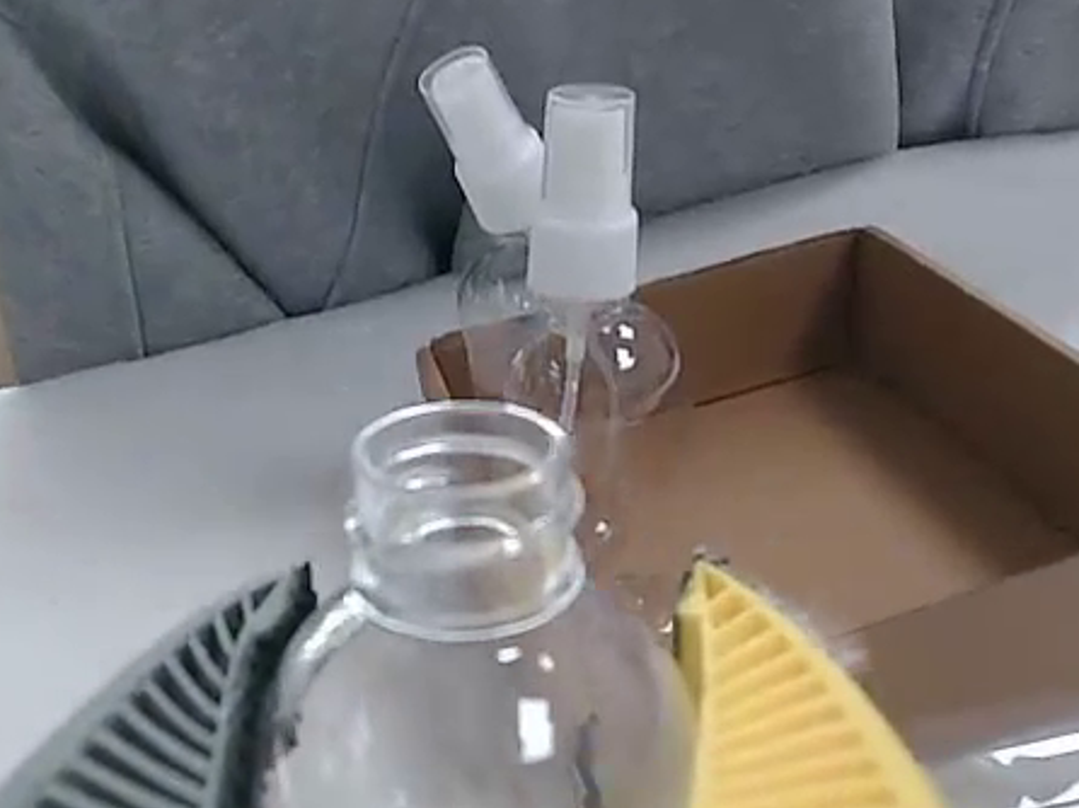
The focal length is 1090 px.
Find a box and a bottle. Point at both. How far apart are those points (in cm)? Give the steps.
Box: at (886, 443), depth ≈ 33.6 cm
Bottle: at (499, 153), depth ≈ 25.8 cm
Gap in the image plane ≈ 14.4 cm
Depth gap = 33.6 − 25.8 = 7.8 cm
Distance = √(gap in the image plane² + depth gap²) = √(14.4² + 7.8²) = 16.4 cm
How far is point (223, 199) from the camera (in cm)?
42.5
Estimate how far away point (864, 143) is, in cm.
44.5
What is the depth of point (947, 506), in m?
0.31
